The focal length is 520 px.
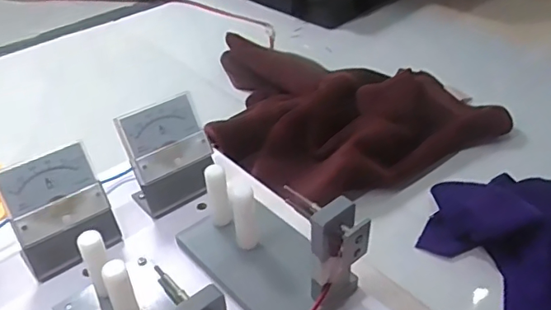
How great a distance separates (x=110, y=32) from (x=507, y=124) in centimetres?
60.2

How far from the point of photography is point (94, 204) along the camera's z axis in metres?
0.379

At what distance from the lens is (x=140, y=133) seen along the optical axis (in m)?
0.406

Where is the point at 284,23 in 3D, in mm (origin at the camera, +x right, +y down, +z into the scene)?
(15, -228, 908)

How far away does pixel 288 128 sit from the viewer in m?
0.571

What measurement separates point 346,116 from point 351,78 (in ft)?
0.159

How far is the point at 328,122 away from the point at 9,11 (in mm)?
683

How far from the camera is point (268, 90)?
2.131 feet

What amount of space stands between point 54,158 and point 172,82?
331mm

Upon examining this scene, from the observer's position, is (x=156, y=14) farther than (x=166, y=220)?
Yes

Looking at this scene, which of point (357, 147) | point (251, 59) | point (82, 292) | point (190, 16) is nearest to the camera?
point (82, 292)

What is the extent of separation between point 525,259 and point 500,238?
2.5 cm

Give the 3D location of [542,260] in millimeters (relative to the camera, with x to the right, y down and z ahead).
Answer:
(222, 88, 438)

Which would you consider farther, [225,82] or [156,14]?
[156,14]

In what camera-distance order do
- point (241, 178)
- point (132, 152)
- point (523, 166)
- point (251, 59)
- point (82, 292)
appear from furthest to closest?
point (523, 166) → point (251, 59) → point (241, 178) → point (132, 152) → point (82, 292)

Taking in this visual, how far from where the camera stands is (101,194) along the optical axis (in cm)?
38.2

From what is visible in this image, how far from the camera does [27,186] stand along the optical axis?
0.360m

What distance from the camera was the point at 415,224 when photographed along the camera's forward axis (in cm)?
50.2

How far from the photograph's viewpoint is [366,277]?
14.80 inches

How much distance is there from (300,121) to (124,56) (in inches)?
12.69

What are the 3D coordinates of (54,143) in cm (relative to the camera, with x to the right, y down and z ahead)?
(-26.6, -1.4, 63.2)

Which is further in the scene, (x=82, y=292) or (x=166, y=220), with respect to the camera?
(x=166, y=220)

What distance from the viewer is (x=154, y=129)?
41.2 cm
